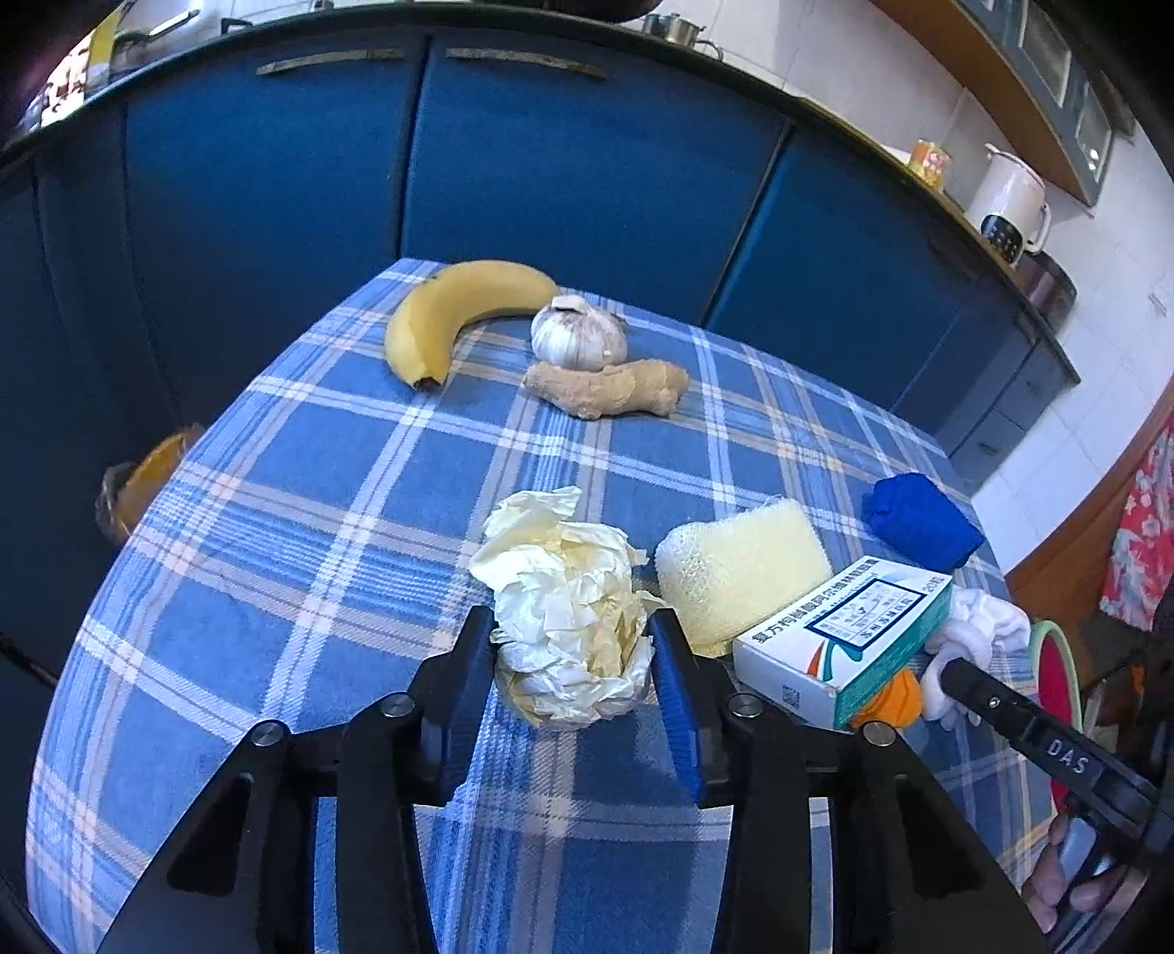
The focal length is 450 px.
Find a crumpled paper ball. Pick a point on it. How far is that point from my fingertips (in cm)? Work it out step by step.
Where the fingertips would meet: pixel (575, 619), depth ≈ 13.1 cm
Crumpled paper ball: pixel (569, 610), depth ≈ 10.7 cm
Forward = object depth - fingertip depth = 10.7 - 13.1 = -2.4 cm
Right of the fingertips ≈ -0.1 cm
Down from the fingertips ≈ -0.9 cm
Distance = sqrt(forward^2 + right^2 + down^2) = sqrt((-2.4)^2 + (-0.1)^2 + (-0.9)^2) = 2.6 cm
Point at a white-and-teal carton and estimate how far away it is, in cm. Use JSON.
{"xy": [852, 639], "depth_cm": 12.7}
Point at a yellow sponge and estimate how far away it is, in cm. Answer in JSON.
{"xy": [742, 566], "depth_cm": 16.2}
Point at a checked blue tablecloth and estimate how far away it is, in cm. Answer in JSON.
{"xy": [309, 529], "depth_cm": 15.0}
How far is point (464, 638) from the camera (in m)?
0.10
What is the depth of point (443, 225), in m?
0.40
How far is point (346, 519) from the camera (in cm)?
15.7
